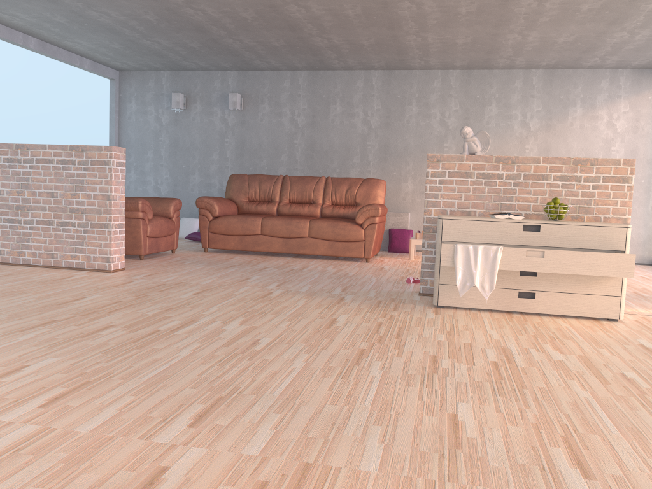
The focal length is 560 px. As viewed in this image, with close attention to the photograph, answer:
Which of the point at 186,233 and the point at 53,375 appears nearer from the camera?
the point at 53,375

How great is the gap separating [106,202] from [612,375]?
3930mm

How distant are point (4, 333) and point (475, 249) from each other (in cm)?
260

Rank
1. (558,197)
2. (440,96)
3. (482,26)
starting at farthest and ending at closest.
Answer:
(440,96)
(482,26)
(558,197)

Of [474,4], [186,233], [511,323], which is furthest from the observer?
[186,233]

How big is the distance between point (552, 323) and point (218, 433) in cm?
244

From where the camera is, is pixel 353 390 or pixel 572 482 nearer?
pixel 572 482

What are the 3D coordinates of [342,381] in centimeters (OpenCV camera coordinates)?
(7, 53, 219)

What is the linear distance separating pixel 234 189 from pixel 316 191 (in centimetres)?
107

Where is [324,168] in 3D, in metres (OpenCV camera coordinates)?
(-0.02, -1.08, 8.02)

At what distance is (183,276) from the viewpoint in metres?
4.74

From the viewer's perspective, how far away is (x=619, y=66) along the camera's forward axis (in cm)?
702

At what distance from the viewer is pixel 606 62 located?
270 inches

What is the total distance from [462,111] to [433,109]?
380 millimetres

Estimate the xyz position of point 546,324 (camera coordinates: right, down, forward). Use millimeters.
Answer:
(1329, 481, 3400)

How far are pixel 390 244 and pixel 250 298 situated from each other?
399 centimetres

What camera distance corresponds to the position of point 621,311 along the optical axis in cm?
354

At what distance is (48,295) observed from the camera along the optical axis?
3.66m

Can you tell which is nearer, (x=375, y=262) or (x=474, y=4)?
(x=474, y=4)

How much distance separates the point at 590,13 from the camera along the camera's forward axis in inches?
203

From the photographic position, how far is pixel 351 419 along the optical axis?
1.82 m

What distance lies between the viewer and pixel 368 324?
10.5 ft

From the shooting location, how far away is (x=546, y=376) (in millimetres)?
2363
